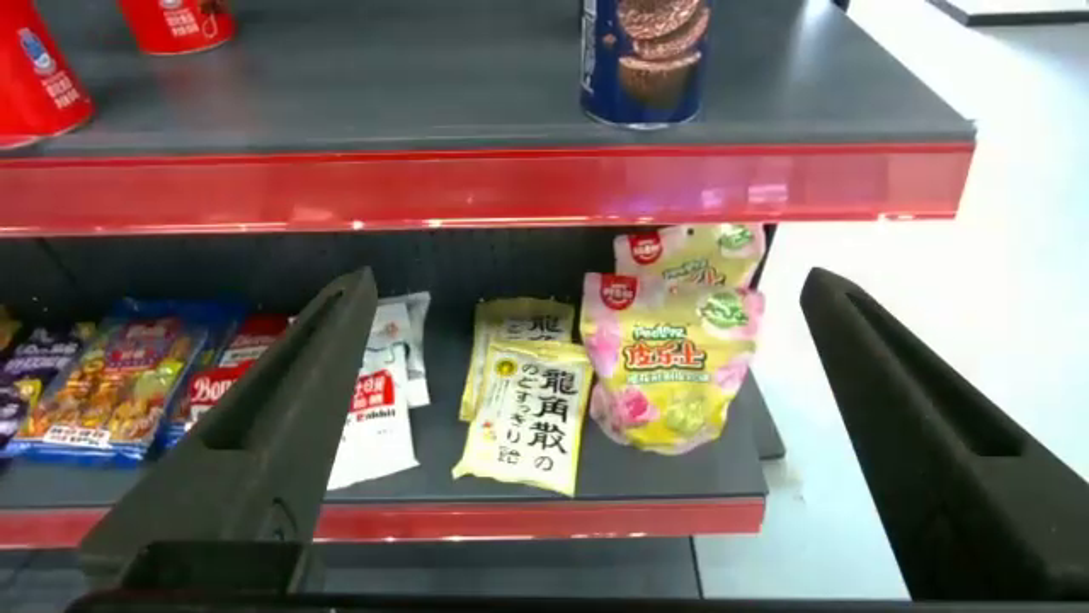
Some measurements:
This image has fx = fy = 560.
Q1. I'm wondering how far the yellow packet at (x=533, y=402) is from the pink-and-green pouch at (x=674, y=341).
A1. 18.9 centimeters

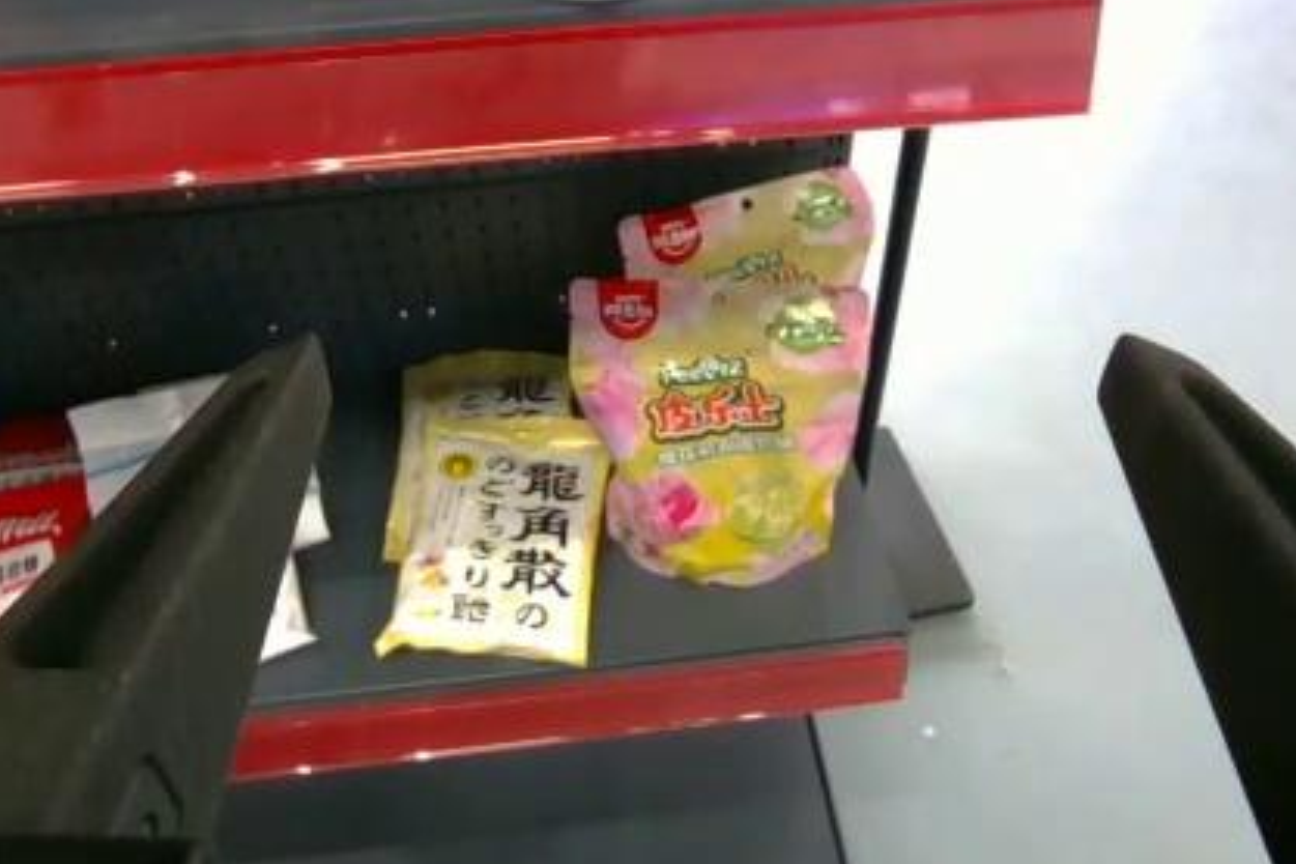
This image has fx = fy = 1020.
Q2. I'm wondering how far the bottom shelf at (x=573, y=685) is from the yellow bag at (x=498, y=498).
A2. 13.9 centimeters

